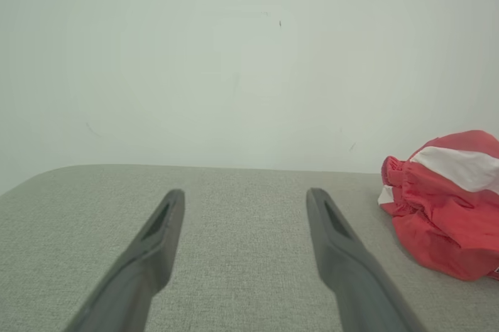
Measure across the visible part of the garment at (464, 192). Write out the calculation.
Physical span ≈ 15.0 cm
Opposite edges: (442, 136), (498, 280)
Span in pixels = √((498 - 442)² + (280 - 136)²) = 155 px
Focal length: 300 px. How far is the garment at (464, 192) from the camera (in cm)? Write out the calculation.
Depth = focal length · physical span / span in pixels = 300 · 15.0 / 155 = 29.0 cm
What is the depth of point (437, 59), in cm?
60.7
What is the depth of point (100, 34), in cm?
59.0
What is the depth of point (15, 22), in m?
0.580
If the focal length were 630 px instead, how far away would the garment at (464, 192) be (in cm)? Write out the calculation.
Depth = focal length · physical span / span in pixels = 630 · 15.0 / 155 = 61.0 cm
